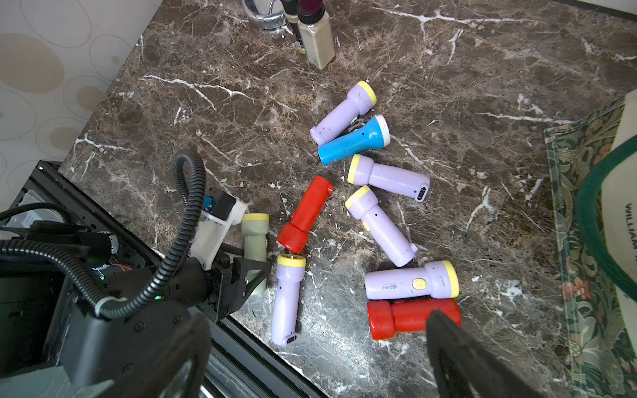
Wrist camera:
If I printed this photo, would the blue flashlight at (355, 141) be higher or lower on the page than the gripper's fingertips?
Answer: Higher.
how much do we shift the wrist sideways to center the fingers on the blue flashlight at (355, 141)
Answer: Right 2.3 in.
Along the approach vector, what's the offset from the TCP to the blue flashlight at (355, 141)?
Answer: About 11.6 in.
